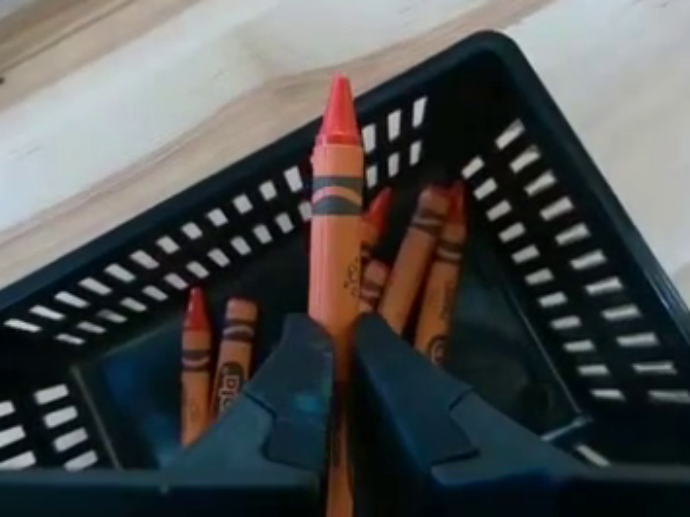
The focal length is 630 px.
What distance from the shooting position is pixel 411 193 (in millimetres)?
190

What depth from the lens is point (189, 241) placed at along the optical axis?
0.156 meters

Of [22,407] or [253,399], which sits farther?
[22,407]

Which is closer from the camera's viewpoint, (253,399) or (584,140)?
(253,399)

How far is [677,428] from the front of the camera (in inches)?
5.95

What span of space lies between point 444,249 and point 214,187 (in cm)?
6.9

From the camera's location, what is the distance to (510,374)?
0.609 ft

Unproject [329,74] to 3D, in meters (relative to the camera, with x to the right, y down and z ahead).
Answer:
(-0.005, -0.058, 0.199)

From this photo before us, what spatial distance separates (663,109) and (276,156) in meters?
0.126

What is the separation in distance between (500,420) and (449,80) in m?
0.097

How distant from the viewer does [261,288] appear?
188mm

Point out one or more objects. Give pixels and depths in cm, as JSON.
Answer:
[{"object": "black basket", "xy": [587, 372], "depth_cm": 17.9}]

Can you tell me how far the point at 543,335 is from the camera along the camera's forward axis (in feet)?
0.608

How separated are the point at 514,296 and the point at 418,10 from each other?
94 mm

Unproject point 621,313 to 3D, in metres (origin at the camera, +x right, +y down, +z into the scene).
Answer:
(0.063, 0.013, 0.153)

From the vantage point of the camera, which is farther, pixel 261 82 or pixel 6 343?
pixel 261 82

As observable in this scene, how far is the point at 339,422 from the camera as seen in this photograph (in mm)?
91

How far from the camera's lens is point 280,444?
63mm
